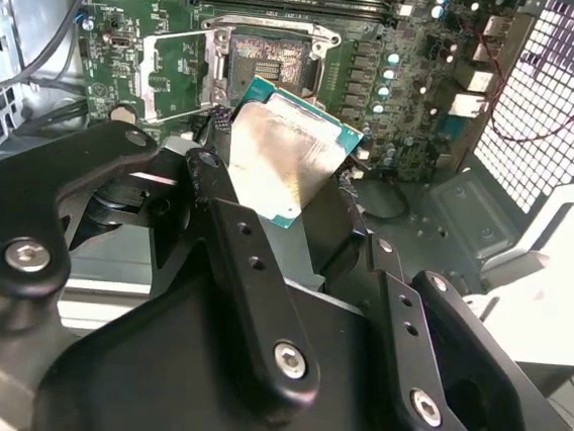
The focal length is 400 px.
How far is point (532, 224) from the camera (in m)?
0.23
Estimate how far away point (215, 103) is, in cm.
32.1
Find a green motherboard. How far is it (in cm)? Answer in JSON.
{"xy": [355, 28], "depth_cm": 29.0}
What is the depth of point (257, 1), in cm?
27.9
